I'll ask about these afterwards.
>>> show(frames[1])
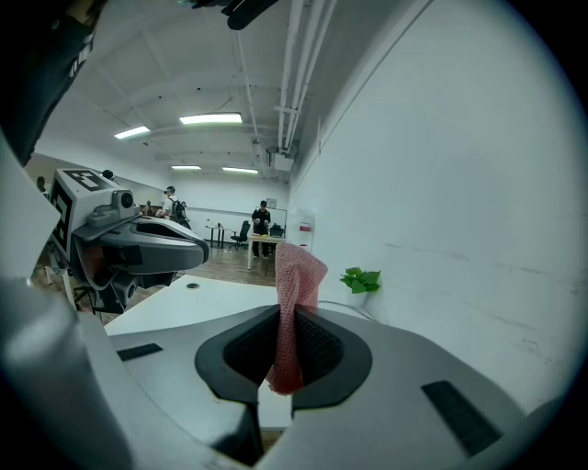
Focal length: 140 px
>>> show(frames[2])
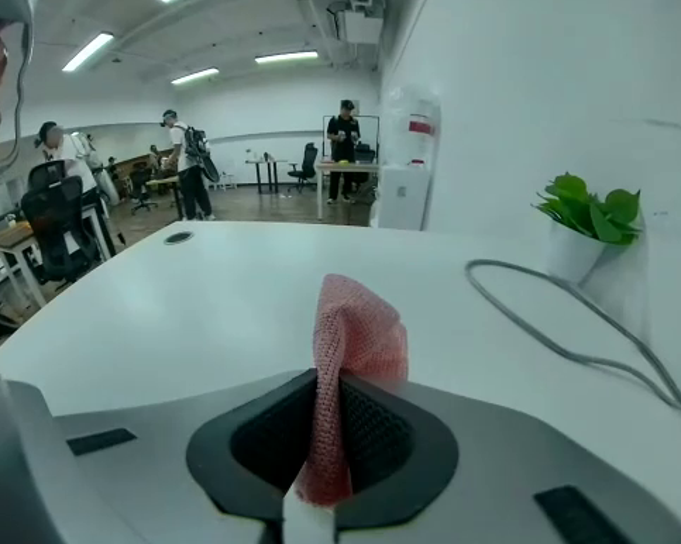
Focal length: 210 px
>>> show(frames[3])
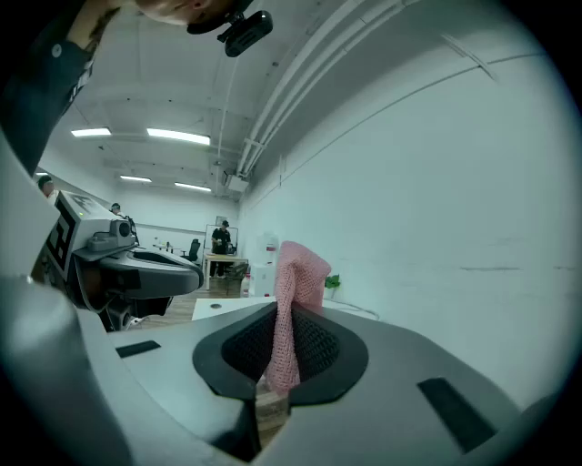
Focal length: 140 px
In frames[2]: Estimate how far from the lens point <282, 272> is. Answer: About 29 centimetres from the camera.
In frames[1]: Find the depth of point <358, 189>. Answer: It's roughly 75 centimetres from the lens.
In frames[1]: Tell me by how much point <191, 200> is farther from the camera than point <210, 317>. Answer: It's 446 centimetres farther away.
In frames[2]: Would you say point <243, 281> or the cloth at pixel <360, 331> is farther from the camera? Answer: I'd go with point <243, 281>.
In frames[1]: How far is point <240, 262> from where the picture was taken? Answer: Approximately 344 centimetres.
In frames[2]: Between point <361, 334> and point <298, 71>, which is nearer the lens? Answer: That's point <361, 334>.
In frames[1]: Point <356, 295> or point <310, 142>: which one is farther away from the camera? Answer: That would be point <310, 142>.
